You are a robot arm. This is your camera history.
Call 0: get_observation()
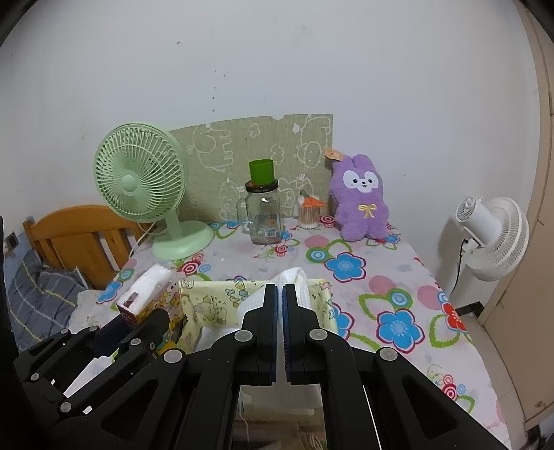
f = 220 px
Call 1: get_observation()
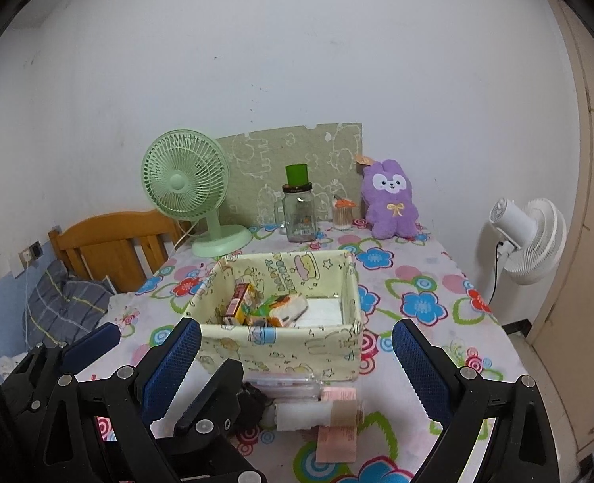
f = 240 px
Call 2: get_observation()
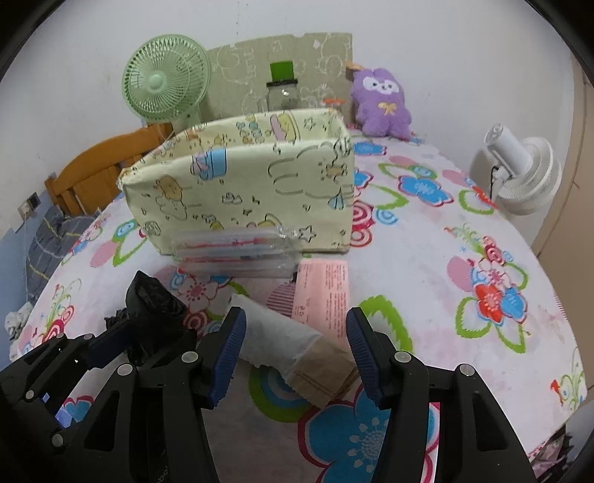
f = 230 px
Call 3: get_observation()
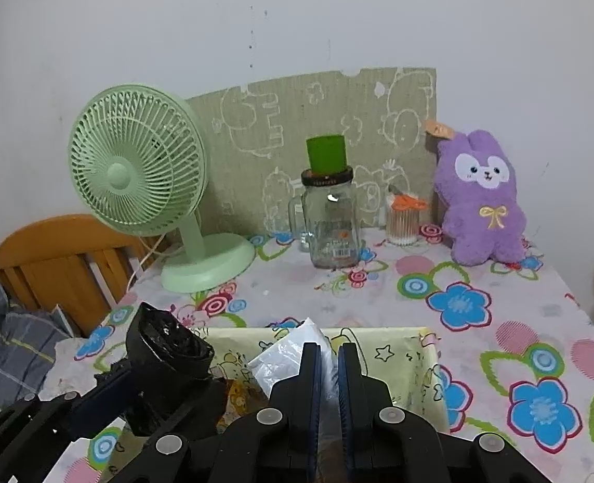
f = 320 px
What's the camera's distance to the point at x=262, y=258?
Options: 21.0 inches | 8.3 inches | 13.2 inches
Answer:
21.0 inches
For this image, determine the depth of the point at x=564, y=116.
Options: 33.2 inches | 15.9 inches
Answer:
15.9 inches
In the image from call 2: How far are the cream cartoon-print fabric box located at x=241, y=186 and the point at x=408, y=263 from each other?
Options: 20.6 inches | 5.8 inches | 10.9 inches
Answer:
5.8 inches
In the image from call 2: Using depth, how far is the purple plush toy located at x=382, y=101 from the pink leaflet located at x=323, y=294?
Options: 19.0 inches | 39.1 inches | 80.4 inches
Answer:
19.0 inches
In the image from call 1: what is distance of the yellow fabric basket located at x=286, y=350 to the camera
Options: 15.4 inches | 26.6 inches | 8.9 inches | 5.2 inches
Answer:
8.9 inches
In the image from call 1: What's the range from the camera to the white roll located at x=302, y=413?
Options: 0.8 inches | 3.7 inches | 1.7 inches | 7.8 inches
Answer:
7.8 inches
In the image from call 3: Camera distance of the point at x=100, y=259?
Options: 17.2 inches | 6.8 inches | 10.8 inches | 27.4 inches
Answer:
27.4 inches
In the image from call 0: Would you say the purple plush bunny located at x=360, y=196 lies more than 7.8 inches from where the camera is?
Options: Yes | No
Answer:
Yes
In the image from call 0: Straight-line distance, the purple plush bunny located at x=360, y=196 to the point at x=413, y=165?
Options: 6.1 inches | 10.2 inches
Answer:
10.2 inches
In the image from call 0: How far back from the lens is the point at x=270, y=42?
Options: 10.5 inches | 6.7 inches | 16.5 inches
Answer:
16.5 inches
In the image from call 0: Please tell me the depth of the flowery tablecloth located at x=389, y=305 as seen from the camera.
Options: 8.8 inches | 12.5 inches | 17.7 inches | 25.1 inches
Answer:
12.5 inches
